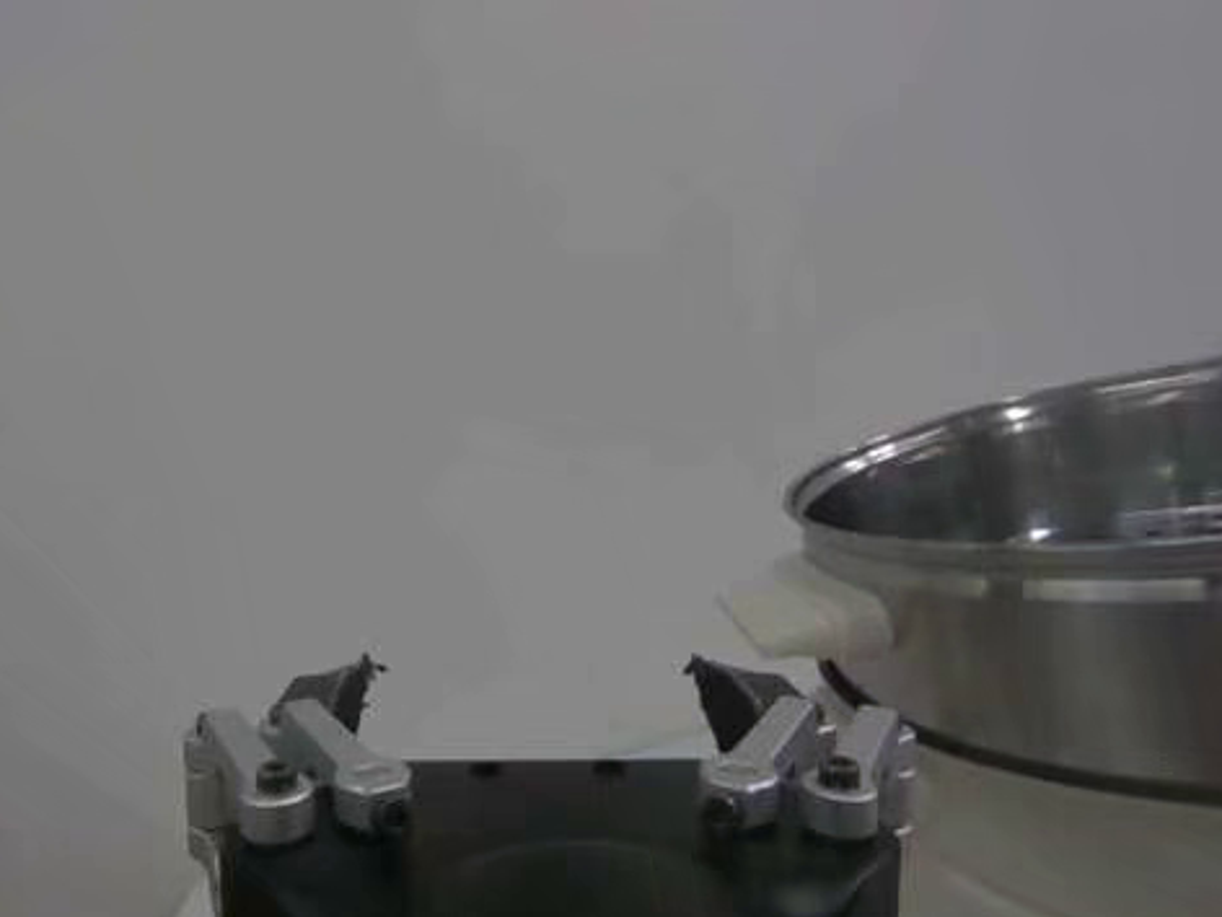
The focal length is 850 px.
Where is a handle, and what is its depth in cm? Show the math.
Position in the image: (803, 615)
Opposite edges: (723, 606), (884, 606)
Span in the image = 884 - 723 = 161 px
True span ≈ 6.3 cm
Depth = focal length * true span / span in the image = 850 * 6.3 / 161 = 33.3 cm
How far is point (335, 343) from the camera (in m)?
0.59
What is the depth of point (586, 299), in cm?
59.6
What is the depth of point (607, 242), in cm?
58.9
